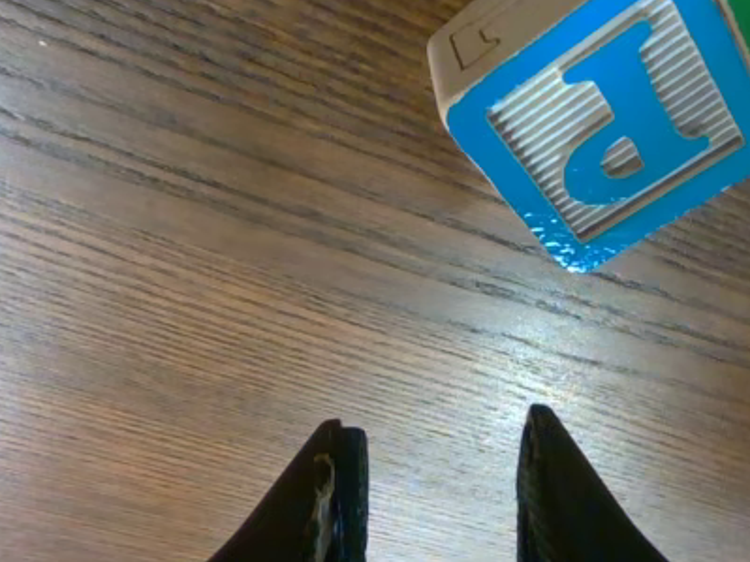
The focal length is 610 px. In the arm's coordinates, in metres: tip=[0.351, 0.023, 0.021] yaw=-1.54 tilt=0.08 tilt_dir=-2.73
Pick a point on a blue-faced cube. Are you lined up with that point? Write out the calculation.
Blue-faced cube: pixel (604, 113)
Going straight down, the gripper lands at: (409, 323)
Error right in the picture ~ 0.022 m
Error up in the picture ~ 0.055 m
Picture right, in the arm's axes = (cos(yaw), sin(yaw)) = (cos(-1.54), sin(-1.54)) = (0.031, -1.000)
Picture up, in the arm's axes = (-sin(yaw), cos(yaw)) = (1.000, 0.031)
Move = error right * picture right + error up * picture up = 0.022 * (0.031, -1.000) + 0.055 * (1.000, 0.031) = (0.056, -0.020) m
New position = tip + move = (0.351, 0.023) + (0.056, -0.020) = (0.407, 0.003) m
Distance to move = sqrt(0.056**2 + (-0.020)**2) = 0.059 m
Lined up (within 0.02 m)? 0.059 >= 0.02, so no
